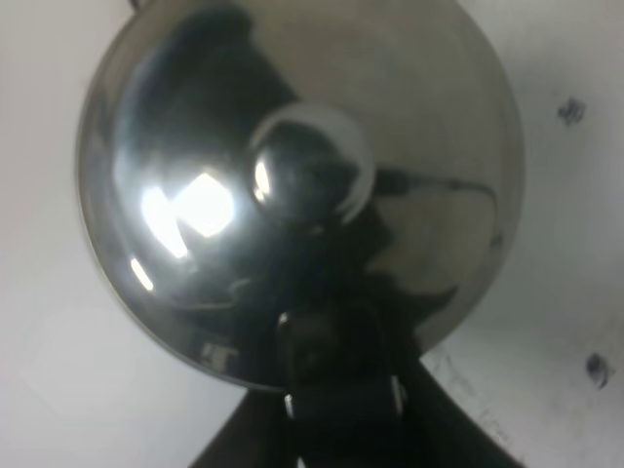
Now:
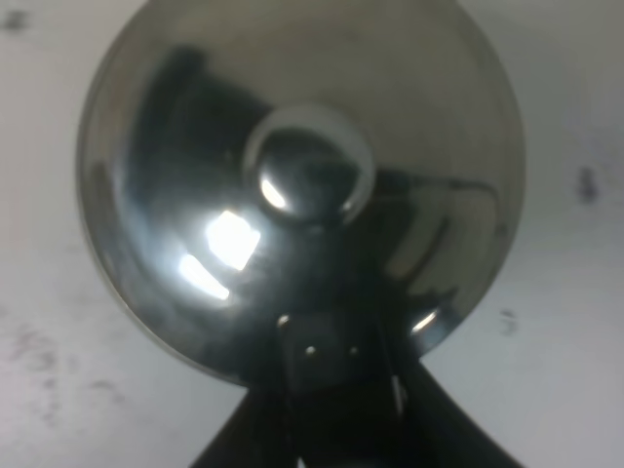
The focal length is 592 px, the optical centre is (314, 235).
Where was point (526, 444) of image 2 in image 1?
out of view
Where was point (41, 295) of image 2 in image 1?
[518, 390]
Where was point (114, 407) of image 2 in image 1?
out of view
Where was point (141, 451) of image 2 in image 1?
out of view
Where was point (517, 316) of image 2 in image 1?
out of view
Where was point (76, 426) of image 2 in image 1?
out of view
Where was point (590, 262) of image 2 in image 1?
out of view
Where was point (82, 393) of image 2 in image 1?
out of view
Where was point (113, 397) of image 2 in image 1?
out of view
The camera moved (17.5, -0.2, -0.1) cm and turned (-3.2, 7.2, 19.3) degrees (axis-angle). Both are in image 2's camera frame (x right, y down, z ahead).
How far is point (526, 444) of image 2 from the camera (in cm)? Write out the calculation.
Same point in image 1: out of view, so can't triangulate
Depth by eye: about 26.0 cm
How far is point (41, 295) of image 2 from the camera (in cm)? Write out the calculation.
Same point in image 1: (518, 390)
Lens distortion: small
With the camera's turn undone = (518, 390) rotated by (3.2, -7.2, -19.3) degrees = (470, 290)
Shift in x = 470 - 41 = 429 px
Pixels from centre = 470 - 314 = 156 px
Depth = (focal length * move right - pixels from centre * move ahead) / shift = (592 * 17.5 - 156 * (-0.1)) / 429 = (10360 - (-15.6)) / 429 = 10375.6 / 429 = 24.2 cm
